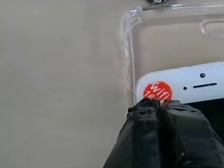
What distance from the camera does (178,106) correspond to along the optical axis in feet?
0.302

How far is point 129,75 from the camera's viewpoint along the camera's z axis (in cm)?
12.4

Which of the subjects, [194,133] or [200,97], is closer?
[194,133]

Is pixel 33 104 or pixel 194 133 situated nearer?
pixel 194 133

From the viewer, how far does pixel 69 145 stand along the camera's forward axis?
0.114 meters

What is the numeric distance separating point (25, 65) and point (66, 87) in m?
0.023

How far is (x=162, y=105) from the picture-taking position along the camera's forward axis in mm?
97

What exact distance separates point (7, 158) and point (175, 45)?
0.285ft

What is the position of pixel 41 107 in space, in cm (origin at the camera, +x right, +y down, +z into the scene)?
(-3.0, 1.0, 12.2)

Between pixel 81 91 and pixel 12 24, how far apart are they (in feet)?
0.166

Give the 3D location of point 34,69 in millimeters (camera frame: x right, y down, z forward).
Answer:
(-35, -7, 129)

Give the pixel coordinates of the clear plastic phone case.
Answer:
[191, 36]

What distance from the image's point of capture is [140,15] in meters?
0.135

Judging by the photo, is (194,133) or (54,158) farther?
(54,158)

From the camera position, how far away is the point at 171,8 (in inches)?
5.27

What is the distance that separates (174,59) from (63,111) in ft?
0.177

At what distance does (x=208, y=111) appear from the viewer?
0.107m

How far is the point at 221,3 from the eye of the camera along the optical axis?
133 mm
